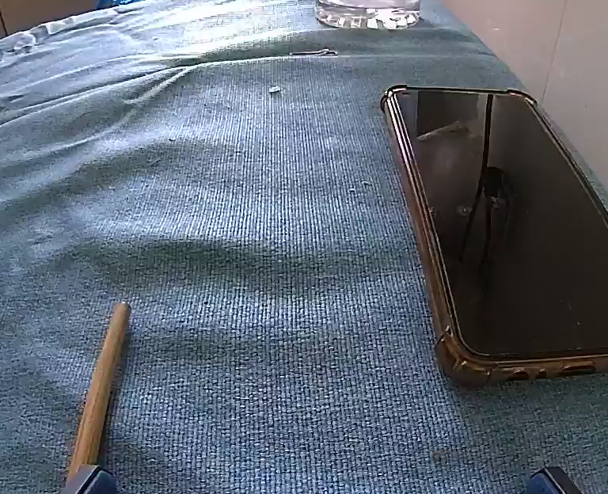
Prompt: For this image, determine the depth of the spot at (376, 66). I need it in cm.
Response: 28.9 centimeters

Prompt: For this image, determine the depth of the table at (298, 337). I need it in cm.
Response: 15.0 centimeters

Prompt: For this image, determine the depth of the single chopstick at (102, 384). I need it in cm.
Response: 13.4 centimeters

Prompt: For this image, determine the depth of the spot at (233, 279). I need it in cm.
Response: 16.8 centimeters

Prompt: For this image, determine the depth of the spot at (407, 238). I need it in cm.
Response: 18.0 centimeters

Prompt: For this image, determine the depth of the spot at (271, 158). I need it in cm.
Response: 21.9 centimeters

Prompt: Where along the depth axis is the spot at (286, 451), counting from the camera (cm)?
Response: 12.3 centimeters

